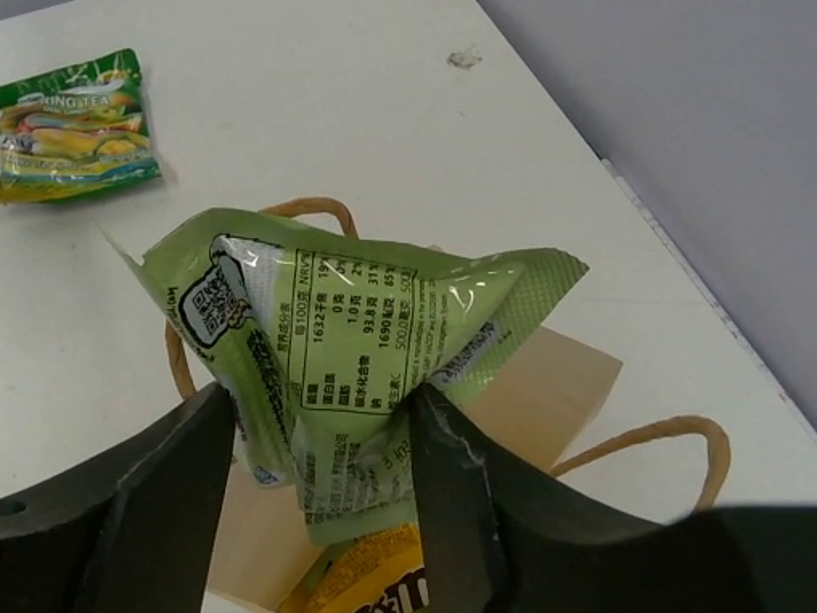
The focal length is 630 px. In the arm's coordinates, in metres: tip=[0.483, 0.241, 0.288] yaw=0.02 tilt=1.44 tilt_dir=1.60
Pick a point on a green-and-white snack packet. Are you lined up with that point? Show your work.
Green-and-white snack packet: at (317, 325)
Going straight down, the gripper lands at: (321, 398)
Error right in the picture ≈ 0.001 m
Error up in the picture ≈ 0.002 m
Picture right, in the arm's axes = (cos(yaw), sin(yaw)) = (cos(0.02), sin(0.02)) = (1.000, 0.020)
Picture up, in the arm's axes = (-sin(yaw), cos(yaw)) = (-0.020, 1.000)
Move = error right × picture right + error up × picture up = 0.001 × (1.000, 0.020) + 0.002 × (-0.020, 1.000) = (0.001, 0.002) m
Goal = tip + move = (0.483, 0.241) + (0.001, 0.002) = (0.484, 0.243) m
Length of the move = √(0.001² + 0.002²) = 0.002 m
Lined up (within 0.02 m)? 0.002 < 0.02, so yes
